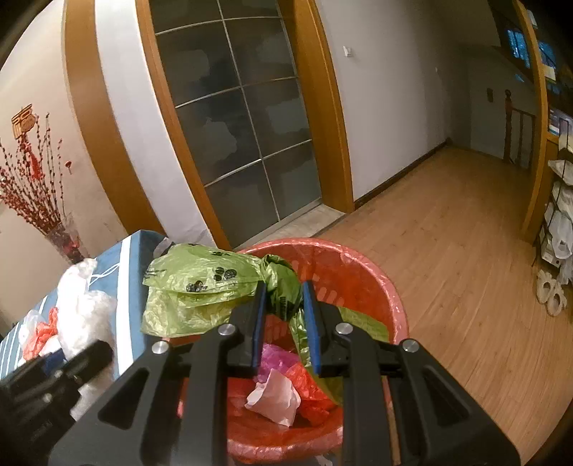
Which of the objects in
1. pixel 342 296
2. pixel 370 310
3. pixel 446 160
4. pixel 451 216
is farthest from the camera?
pixel 446 160

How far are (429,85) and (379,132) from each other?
1451mm

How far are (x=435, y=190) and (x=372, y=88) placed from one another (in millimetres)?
1084

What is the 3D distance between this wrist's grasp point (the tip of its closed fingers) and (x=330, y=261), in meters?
0.18

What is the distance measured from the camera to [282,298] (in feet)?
0.37

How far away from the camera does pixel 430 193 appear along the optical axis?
166.6cm

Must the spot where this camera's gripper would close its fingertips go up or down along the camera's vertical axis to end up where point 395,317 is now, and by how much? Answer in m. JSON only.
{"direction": "down", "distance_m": 0.045}

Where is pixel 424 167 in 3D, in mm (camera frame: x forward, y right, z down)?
(2140, 1642, -789)

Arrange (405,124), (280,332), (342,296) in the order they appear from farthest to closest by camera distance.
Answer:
(405,124)
(280,332)
(342,296)

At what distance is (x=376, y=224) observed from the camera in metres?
1.50

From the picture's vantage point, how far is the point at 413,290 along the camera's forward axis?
0.98 m

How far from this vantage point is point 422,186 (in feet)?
5.88

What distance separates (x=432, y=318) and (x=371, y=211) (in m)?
1.01

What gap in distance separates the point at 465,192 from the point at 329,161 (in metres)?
1.41

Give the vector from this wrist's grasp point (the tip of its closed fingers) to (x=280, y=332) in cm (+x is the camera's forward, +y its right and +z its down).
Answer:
(27.1, -0.9, 15.5)

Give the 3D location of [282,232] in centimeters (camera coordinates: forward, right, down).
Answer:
(167.1, -1.9, -1.5)

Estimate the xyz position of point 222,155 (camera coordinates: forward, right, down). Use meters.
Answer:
(1.245, -0.381, -0.479)

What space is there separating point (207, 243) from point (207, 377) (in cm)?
109.9

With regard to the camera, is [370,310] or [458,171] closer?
[370,310]

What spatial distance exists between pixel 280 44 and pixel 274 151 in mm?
809

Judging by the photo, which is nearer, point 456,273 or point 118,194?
point 118,194

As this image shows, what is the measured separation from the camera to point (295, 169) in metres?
1.59

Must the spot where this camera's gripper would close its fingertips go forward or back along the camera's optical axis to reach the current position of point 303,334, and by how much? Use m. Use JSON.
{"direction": "back", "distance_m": 0.024}

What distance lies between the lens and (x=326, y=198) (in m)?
1.78

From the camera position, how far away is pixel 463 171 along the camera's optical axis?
190.8cm

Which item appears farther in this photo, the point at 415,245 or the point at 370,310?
the point at 415,245

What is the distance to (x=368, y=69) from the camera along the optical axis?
1245 mm
